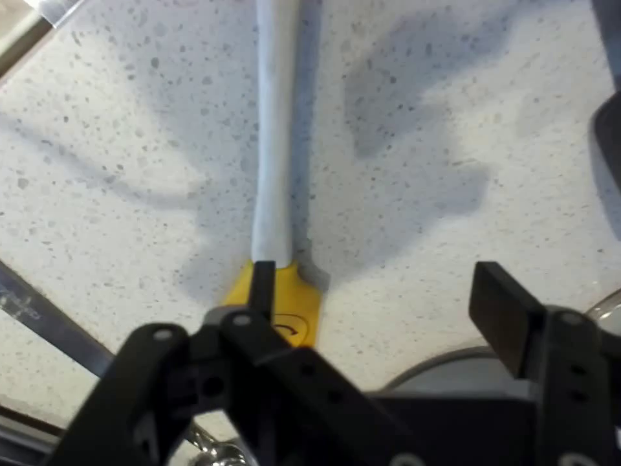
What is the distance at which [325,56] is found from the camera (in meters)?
0.21

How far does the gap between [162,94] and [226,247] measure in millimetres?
90

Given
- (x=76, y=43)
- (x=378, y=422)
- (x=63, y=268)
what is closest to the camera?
(x=378, y=422)

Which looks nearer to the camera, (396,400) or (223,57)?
(396,400)

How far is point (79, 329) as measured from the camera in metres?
0.26

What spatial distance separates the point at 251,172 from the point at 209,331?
0.403 feet

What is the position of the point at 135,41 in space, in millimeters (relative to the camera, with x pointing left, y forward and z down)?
(69, 183, -75)

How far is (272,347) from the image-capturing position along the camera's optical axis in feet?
0.35

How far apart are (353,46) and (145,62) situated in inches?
3.47

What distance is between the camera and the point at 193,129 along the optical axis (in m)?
0.21

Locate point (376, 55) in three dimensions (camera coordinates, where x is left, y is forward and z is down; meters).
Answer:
(-0.029, 0.213, -0.079)

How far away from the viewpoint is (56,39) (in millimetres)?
176

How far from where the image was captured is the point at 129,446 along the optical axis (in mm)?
79

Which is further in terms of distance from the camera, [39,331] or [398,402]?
[39,331]

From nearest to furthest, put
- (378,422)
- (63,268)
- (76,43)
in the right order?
1. (378,422)
2. (76,43)
3. (63,268)

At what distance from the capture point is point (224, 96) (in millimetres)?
206

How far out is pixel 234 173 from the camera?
0.23m

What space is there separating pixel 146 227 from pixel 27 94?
0.260 feet

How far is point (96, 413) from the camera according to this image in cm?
8.7

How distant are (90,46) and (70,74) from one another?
0.01 meters

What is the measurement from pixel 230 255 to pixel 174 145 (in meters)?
0.07

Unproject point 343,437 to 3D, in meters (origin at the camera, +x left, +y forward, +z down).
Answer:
(-0.005, 0.074, 0.032)

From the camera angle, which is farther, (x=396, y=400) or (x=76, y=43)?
(x=76, y=43)
